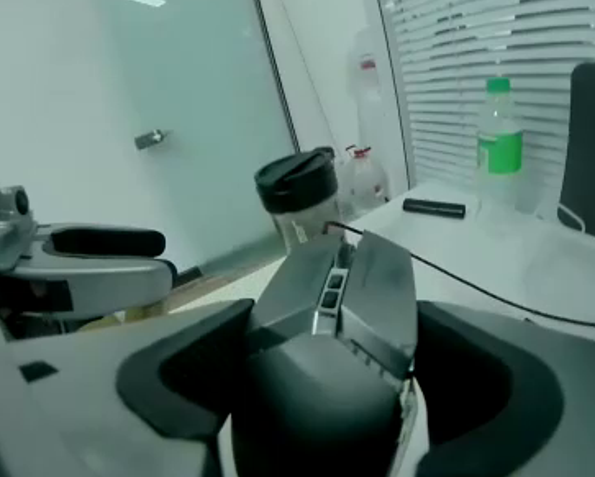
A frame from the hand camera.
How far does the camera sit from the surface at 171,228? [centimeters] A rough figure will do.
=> 146 cm
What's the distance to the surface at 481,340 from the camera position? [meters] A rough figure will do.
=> 0.06 m
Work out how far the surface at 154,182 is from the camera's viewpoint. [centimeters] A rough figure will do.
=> 129 cm
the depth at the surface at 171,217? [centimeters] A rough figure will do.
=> 142 cm
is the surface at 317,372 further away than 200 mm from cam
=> no
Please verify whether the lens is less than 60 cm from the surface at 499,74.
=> yes
